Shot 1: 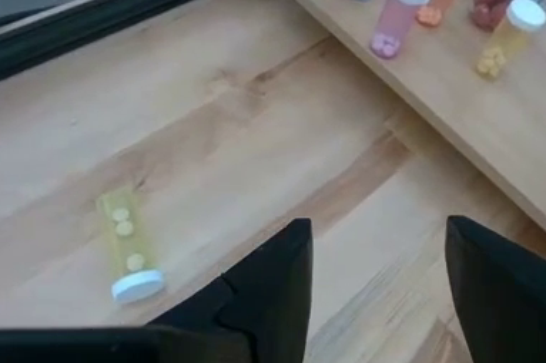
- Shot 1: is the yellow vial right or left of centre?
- right
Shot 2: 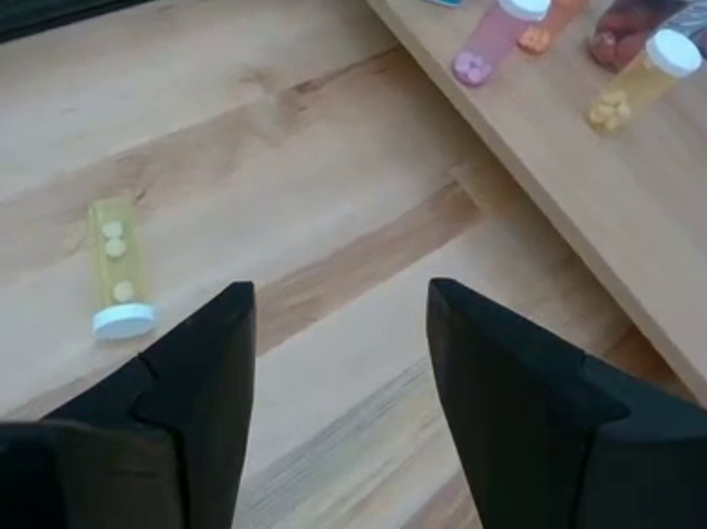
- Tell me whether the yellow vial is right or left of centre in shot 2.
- left
